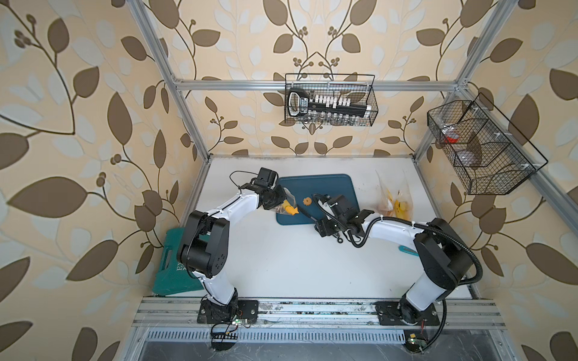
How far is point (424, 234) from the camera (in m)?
0.501
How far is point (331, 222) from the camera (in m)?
0.811
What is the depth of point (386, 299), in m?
0.789
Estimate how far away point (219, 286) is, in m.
0.558
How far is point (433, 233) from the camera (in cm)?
52.1
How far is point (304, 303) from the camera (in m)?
0.783
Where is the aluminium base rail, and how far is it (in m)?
(344, 316), 0.752 m
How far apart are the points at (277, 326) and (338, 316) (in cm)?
20.7
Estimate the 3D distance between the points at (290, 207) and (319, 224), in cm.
20.6
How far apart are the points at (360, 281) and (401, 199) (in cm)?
41.6
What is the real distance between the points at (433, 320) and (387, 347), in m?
0.183
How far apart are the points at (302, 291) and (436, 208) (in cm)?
75.8
